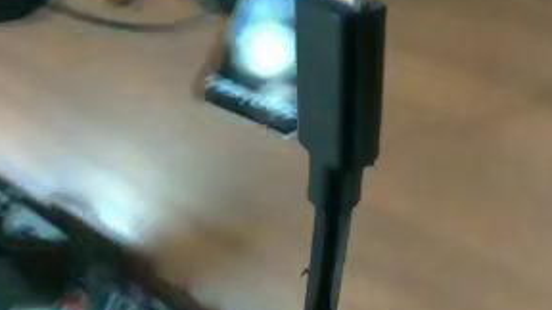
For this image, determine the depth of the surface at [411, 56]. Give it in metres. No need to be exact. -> approx. 0.49 metres
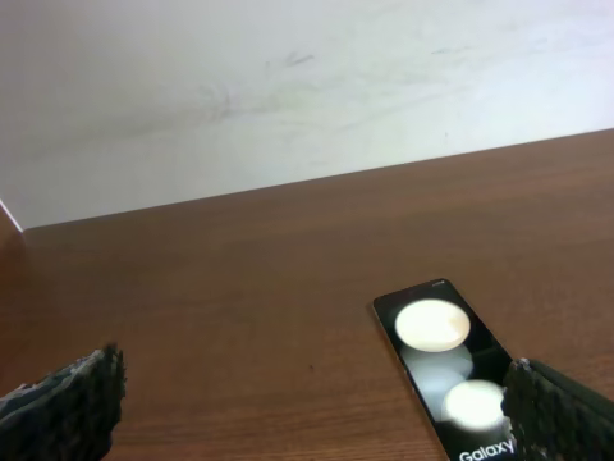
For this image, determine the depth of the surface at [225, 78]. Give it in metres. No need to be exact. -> approx. 0.56 metres
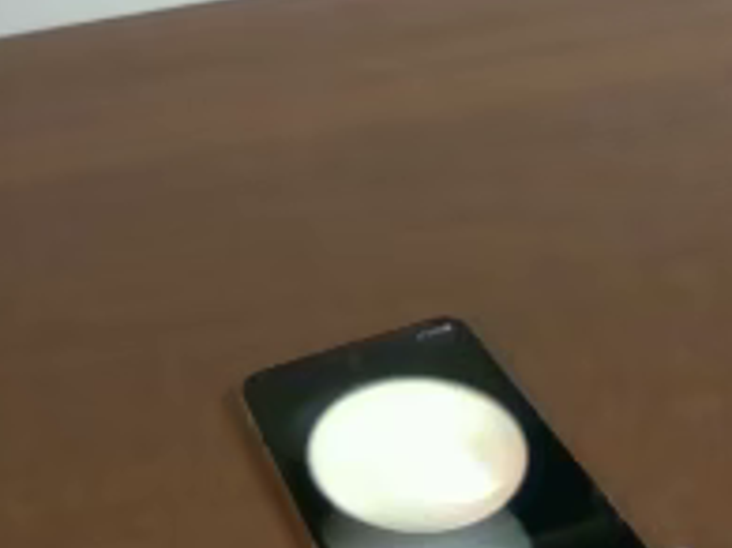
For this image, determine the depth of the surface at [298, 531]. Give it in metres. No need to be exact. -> approx. 0.33 metres
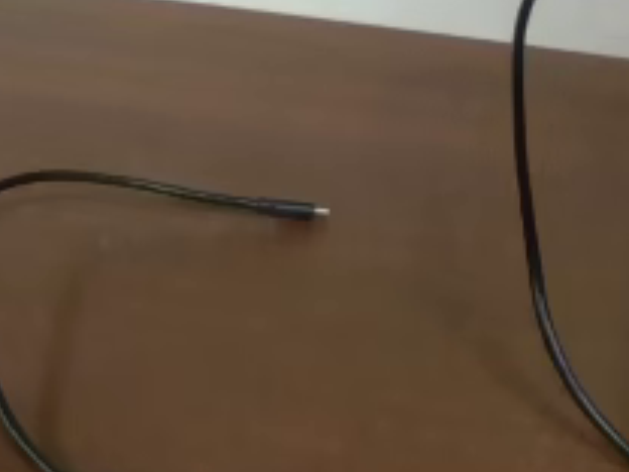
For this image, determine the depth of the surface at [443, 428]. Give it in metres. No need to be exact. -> approx. 0.34 metres
